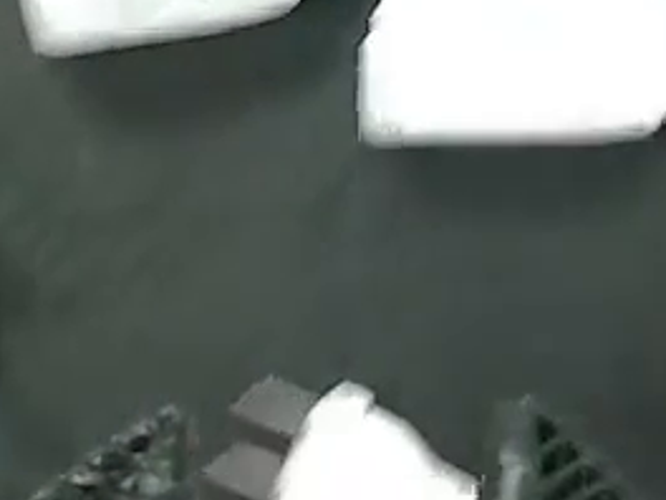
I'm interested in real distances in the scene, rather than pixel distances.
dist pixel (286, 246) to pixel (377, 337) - 24 mm
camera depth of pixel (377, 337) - 210 mm
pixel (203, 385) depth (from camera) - 203 mm
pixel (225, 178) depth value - 207 mm
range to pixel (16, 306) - 198 mm
